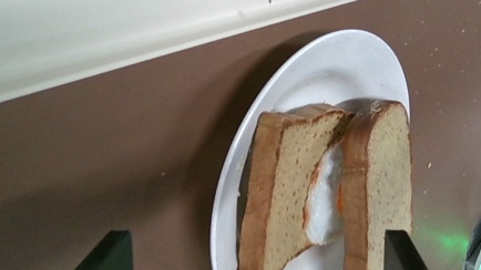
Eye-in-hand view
Measured sideways from the fingers, the position of the plate seen at <347, 66> is 6 centimeters right.
The forward distance from the fingertips along the gripper's pointing direction to the plate seen at <347, 66> is 16 centimeters.
Seen from the hand camera, aiming at the plate seen at <347, 66> calls for a shift up.
